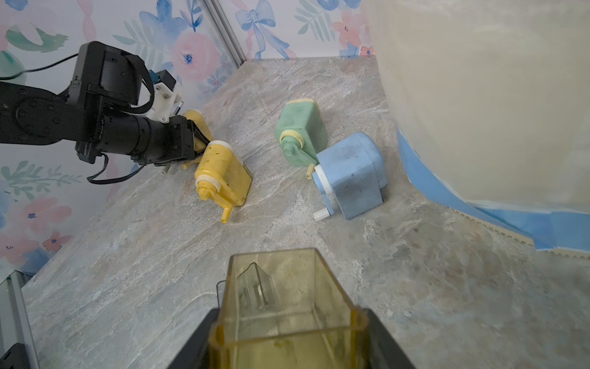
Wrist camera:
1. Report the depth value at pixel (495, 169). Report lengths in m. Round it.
about 0.16 meters
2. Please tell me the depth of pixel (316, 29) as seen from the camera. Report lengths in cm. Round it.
about 60 centimeters
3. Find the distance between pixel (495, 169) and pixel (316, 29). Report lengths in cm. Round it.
about 55 centimeters
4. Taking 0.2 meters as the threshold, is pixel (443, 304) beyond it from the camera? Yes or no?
yes
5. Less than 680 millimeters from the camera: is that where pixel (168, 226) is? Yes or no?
yes
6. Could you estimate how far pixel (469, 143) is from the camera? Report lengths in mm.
about 155 millimeters
